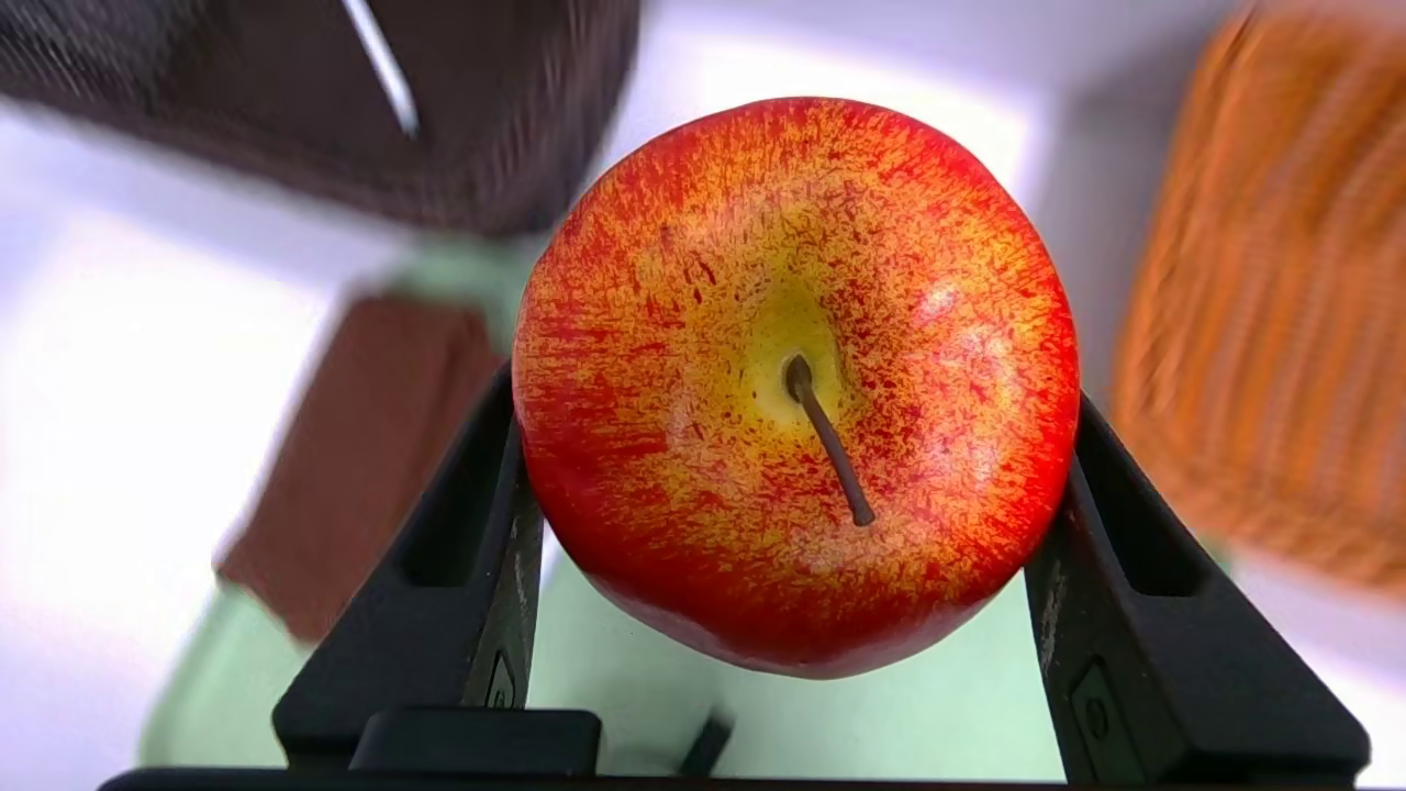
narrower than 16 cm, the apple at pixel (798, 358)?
Yep
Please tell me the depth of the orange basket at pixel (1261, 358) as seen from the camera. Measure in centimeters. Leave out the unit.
29.9
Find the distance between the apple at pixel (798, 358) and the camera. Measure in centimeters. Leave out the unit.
8.6
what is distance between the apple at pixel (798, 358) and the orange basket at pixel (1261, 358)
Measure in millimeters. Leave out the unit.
309
